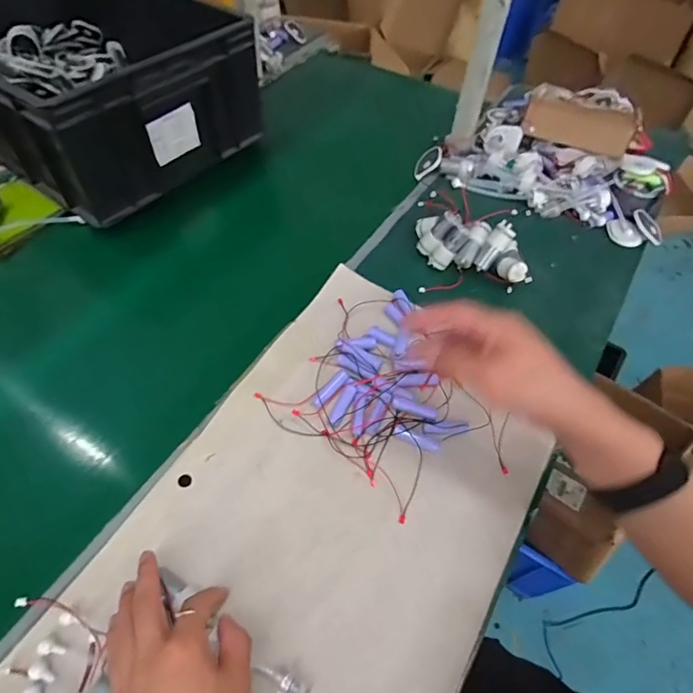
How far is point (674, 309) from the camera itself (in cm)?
197.4

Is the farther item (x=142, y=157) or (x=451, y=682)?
(x=142, y=157)

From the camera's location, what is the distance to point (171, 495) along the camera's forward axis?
1.441 ft

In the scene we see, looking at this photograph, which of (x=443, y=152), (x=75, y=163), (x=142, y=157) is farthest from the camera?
(x=443, y=152)

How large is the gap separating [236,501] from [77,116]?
50.2cm

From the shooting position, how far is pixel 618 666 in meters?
1.06

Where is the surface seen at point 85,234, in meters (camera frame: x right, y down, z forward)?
(-0.398, -0.164, 0.718)

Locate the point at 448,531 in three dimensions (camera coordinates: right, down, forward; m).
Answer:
(0.098, 0.182, 0.433)

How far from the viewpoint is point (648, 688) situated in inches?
40.73

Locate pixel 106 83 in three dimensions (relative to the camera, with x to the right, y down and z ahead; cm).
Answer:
(-29.6, -31.7, 60.4)

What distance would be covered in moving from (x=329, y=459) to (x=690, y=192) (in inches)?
102.78

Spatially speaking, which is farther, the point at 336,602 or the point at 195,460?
the point at 195,460

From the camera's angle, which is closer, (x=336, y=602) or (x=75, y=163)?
(x=336, y=602)

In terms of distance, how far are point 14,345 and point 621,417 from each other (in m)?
0.74

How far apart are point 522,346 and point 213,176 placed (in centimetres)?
71.0

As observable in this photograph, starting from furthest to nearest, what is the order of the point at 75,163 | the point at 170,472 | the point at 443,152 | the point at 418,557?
the point at 443,152 → the point at 75,163 → the point at 170,472 → the point at 418,557

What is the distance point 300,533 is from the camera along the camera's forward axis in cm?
42.8

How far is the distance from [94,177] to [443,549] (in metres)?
0.63

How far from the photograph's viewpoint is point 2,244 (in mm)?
656

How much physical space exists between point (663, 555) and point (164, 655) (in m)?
0.40

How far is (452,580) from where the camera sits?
1.323 feet

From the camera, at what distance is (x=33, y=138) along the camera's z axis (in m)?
0.61

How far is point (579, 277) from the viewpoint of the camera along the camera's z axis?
2.234 feet
